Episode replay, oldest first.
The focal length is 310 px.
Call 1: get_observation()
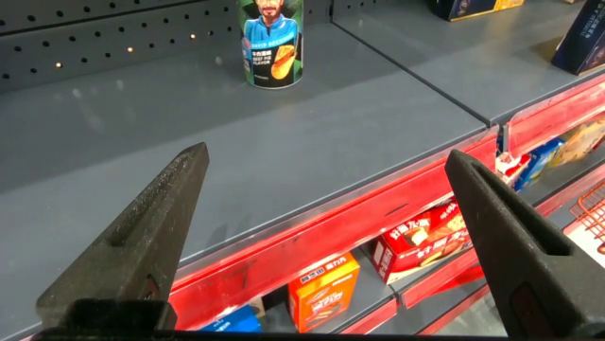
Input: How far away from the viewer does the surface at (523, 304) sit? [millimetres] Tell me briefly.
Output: Estimated at 81 millimeters.
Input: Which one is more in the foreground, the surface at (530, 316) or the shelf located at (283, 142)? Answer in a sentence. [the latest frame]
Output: The surface at (530, 316) is closer to the camera.
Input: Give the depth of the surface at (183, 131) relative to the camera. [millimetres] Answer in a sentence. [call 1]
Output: The surface at (183, 131) sits about 293 millimeters away.
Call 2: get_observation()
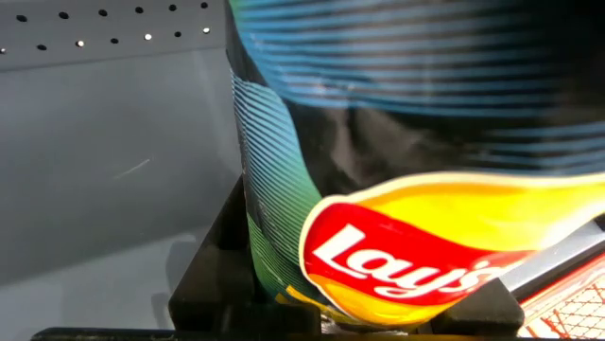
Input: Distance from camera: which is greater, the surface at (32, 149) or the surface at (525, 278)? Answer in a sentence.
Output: The surface at (525, 278) lies farther out.
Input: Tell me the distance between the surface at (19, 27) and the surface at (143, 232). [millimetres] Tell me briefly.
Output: Roughly 164 millimeters in a straight line.
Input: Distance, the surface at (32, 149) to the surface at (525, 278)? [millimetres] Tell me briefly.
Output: Looks like 354 millimeters.
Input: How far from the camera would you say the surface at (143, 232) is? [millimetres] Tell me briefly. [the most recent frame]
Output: Around 189 millimeters.
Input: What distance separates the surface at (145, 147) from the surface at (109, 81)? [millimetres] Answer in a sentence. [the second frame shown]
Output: The distance is about 64 millimeters.
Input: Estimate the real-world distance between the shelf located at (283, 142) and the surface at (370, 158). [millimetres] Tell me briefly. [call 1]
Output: Best guess: 79 millimeters.
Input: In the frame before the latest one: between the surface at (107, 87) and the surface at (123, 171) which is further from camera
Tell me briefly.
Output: Farther: the surface at (107, 87)
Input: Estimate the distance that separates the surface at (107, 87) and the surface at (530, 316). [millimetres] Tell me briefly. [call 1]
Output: About 407 millimeters, straight-line.
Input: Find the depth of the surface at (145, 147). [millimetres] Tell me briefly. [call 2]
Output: Around 214 millimeters.
